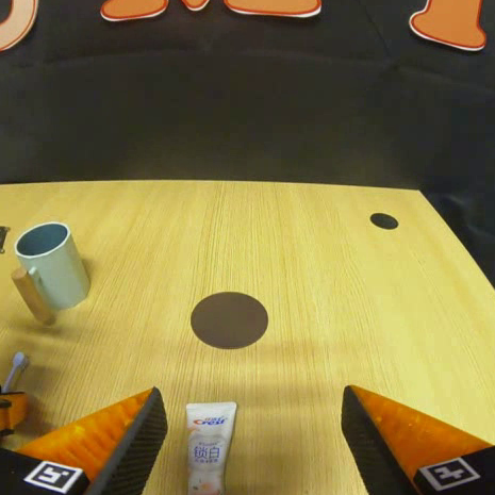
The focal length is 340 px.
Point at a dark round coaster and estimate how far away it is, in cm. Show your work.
Location: (229, 320)
Endpoints: (191, 320), (267, 320)
Span in pixels = 267 − 191 = 76 px
Real span ≈ 8.5 cm
Distance = focal length × real span ÷ span in pixels = 340 × 8.5 ÷ 76 = 38.0 cm
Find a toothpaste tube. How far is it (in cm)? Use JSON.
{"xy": [210, 463], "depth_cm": 21.4}
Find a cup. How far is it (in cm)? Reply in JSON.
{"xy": [52, 262], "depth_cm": 33.8}
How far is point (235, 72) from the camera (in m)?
0.491
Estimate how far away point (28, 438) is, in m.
0.228
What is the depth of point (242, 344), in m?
0.341
